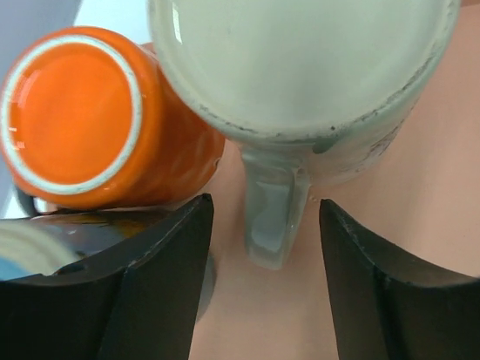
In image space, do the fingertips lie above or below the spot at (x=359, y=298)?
Above

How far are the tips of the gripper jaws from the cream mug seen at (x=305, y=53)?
Around 3.3 inches

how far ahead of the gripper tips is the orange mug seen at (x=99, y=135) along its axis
Around 0.7 inches

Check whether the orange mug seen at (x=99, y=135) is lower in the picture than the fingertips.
No

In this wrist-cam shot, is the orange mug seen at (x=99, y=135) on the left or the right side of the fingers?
Left

